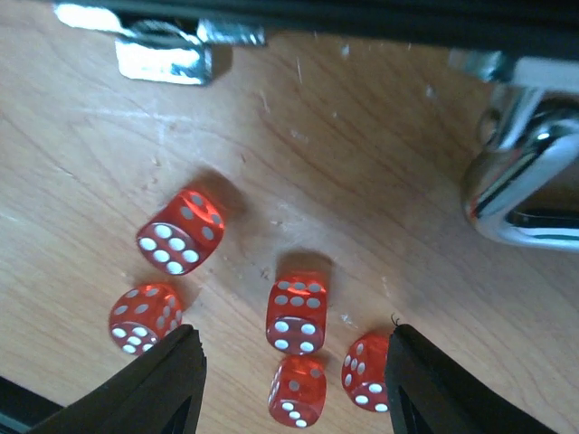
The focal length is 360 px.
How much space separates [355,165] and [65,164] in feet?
0.249

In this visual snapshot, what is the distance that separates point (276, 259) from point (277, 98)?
0.148ft

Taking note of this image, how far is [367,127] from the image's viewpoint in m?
0.080

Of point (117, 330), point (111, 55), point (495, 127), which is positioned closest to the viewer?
point (495, 127)

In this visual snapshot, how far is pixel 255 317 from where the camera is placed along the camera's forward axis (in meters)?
0.114

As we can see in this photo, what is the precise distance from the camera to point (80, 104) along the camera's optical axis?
84mm

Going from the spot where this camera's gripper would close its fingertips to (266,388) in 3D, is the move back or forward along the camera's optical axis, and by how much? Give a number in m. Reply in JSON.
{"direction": "forward", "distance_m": 0.038}

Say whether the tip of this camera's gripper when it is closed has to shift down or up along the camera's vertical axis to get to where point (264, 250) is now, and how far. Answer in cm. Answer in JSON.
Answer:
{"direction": "up", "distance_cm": 2.4}

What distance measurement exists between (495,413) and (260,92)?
7.3 centimetres

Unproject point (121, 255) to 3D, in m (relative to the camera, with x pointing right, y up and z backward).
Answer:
(-0.051, -0.012, -0.107)

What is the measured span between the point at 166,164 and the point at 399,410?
82 millimetres

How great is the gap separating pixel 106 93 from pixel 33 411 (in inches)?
6.39

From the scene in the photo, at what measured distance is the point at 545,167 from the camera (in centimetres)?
5.5

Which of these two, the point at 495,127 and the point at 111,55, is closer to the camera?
the point at 495,127

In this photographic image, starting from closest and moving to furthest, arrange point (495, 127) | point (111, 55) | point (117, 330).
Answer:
point (495, 127) → point (111, 55) → point (117, 330)

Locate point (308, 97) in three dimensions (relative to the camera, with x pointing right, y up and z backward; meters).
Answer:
(0.004, 0.026, -0.078)

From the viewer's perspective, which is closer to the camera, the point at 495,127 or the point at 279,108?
the point at 495,127

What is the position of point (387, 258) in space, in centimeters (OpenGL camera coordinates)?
(2.7, -1.1, -9.7)

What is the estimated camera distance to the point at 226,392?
0.137 metres

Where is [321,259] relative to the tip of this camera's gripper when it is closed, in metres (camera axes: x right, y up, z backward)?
(0.008, 0.022, -0.004)

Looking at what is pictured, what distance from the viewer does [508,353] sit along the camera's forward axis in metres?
0.109

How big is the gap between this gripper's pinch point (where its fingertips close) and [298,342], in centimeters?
0.1

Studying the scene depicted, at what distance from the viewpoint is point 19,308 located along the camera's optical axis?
12.6cm

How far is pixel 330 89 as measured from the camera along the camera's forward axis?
7.6cm

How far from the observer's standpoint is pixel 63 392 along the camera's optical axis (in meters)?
0.151

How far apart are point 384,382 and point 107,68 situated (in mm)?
108
